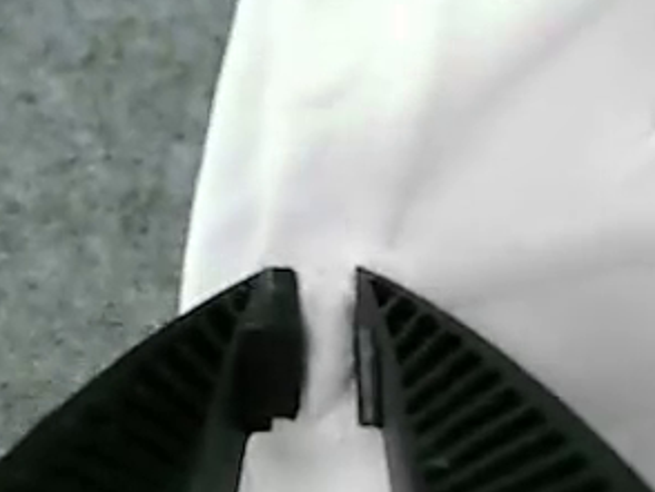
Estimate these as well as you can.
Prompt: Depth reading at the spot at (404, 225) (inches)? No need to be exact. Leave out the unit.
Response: 5

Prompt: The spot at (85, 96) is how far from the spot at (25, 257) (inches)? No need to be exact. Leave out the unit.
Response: 1

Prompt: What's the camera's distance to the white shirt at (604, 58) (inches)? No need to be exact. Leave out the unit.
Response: 5

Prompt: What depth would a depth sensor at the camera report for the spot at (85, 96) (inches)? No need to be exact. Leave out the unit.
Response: 5

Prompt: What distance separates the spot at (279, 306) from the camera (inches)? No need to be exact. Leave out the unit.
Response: 5

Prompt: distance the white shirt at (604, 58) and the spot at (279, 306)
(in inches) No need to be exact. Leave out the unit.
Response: 2

